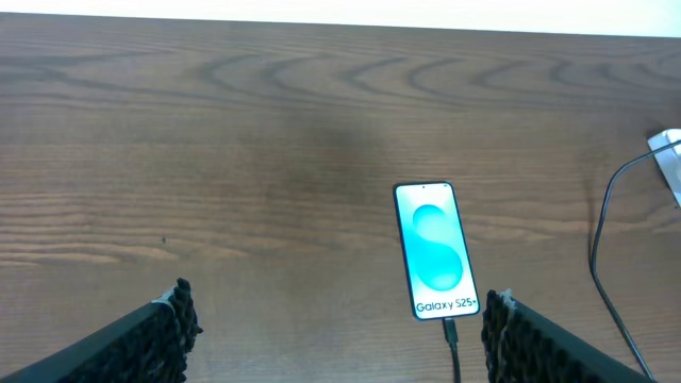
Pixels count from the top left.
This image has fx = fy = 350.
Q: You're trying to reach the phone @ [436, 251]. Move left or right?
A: right
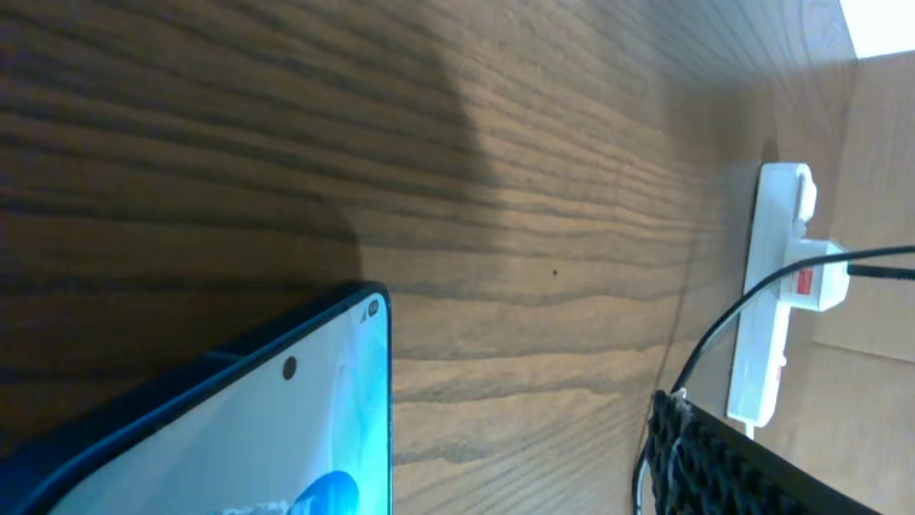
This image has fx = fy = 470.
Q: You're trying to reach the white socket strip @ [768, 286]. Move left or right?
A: right
